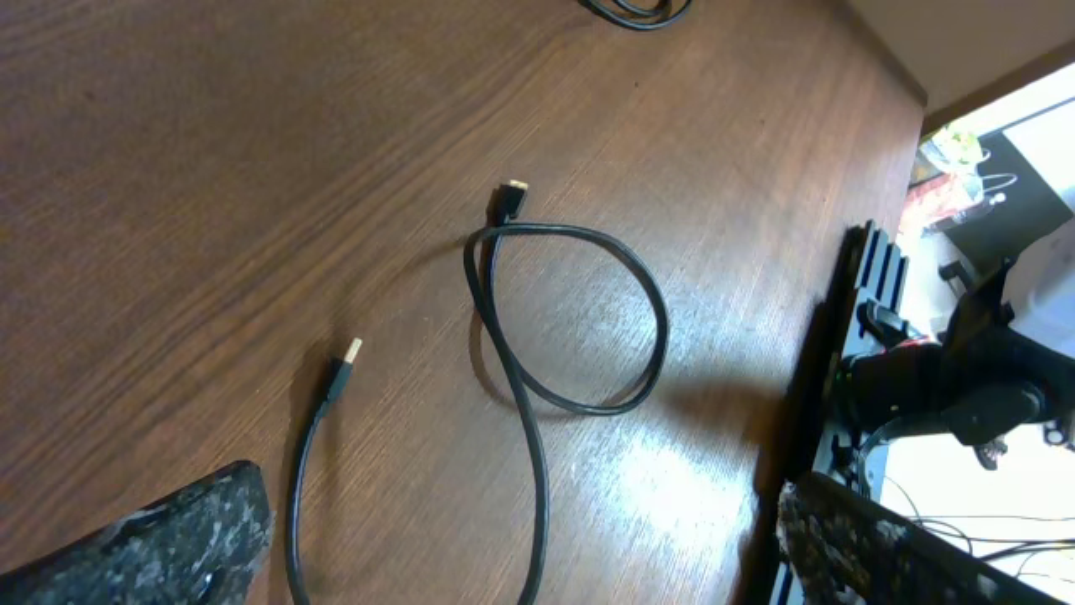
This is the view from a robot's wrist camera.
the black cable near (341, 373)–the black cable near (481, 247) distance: 11.4 cm.
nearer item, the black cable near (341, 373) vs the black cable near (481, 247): The black cable near (341, 373).
